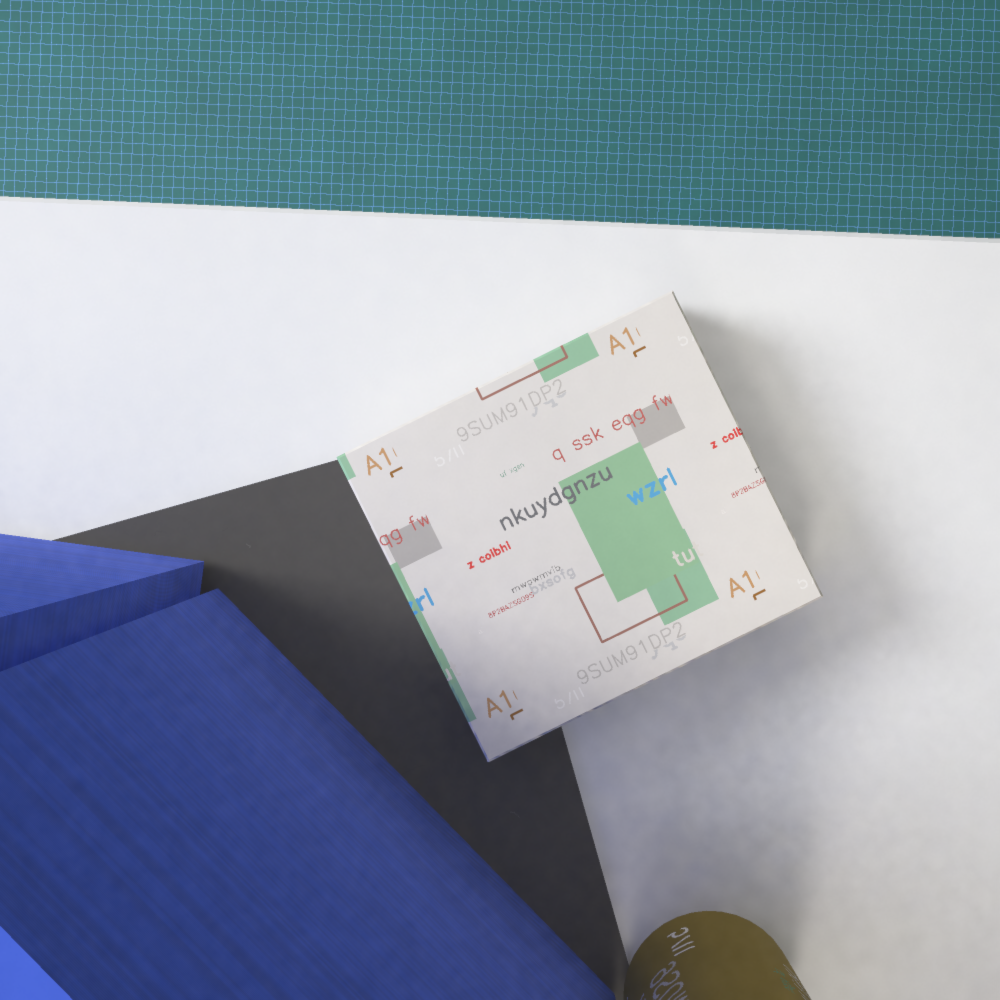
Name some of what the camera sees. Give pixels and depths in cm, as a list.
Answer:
- box (580, 526): 43.5 cm

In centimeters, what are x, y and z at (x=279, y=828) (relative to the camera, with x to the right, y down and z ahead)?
(-5.4, 8.1, 32.1)

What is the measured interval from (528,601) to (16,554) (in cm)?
16.2

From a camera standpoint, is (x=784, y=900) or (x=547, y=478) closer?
(x=547, y=478)

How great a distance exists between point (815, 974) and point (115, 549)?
291 millimetres

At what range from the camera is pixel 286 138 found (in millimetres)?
1303

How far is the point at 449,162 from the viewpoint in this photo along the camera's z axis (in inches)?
51.33

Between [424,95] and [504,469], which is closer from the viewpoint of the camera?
[504,469]

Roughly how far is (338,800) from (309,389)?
0.154m

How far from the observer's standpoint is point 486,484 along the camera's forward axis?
0.434 m

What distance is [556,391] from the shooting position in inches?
17.08

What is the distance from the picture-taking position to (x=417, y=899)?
0.367 meters

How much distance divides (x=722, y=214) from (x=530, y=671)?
0.958m

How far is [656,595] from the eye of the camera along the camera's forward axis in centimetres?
43.5

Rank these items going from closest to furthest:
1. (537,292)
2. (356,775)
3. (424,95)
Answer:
(356,775) < (537,292) < (424,95)

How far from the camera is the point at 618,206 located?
130.5 cm

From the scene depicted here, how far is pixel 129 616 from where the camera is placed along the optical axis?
0.373 metres

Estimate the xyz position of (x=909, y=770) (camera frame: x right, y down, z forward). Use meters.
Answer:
(0.146, 0.097, 0.468)
